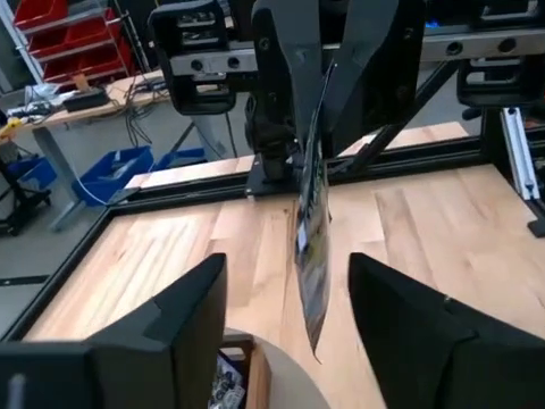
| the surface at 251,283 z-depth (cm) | 51.1 |
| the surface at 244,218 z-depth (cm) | 64.9 |
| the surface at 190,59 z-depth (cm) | 18.7 |
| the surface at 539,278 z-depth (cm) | 41.9 |
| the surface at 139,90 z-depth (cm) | 207.1 |
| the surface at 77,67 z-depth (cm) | 435.1 |
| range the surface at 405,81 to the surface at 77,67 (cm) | 510.6 |
